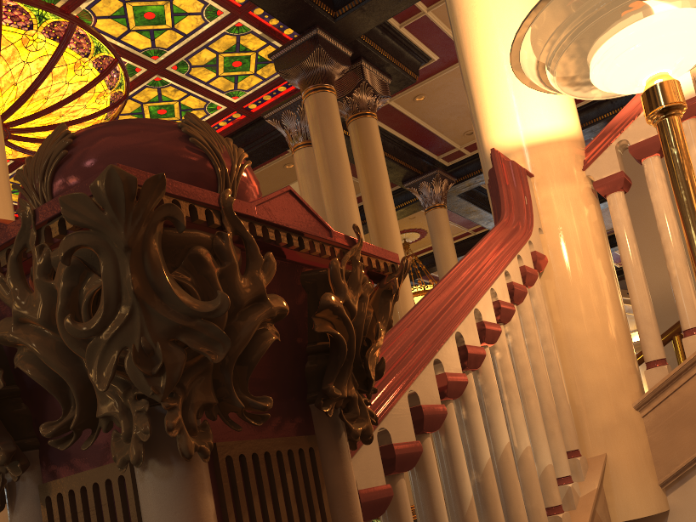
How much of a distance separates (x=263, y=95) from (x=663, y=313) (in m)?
6.84

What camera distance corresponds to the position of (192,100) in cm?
957

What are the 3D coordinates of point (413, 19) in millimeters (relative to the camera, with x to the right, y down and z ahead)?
(713, -2640, 8877)

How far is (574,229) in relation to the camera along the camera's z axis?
2361 mm

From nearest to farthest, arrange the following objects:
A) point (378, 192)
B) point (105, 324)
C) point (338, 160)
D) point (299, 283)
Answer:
point (105, 324) < point (299, 283) < point (338, 160) < point (378, 192)

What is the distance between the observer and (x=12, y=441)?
2.59 feet

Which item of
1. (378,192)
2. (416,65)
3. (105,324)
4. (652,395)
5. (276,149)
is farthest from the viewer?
(276,149)

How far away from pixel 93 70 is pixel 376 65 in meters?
3.06

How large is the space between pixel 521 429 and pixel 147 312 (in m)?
1.33

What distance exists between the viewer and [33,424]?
32.6 inches

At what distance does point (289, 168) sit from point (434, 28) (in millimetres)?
3481

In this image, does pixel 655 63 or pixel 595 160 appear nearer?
pixel 655 63

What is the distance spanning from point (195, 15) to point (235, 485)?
7.98 metres

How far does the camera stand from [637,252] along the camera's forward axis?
235 cm

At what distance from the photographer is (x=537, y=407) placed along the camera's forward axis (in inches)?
75.8

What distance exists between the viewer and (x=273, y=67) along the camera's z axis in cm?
924

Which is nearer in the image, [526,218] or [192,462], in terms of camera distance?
[192,462]

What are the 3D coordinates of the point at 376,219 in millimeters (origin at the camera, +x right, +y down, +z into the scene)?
(317, -447, 8544)

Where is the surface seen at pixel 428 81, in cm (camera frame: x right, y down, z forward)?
(102, -229, 1015)

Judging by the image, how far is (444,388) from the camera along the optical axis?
1483 millimetres

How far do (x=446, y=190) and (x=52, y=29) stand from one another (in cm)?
646

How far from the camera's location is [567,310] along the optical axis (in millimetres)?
2289

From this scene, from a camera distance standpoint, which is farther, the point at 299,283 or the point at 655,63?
the point at 655,63
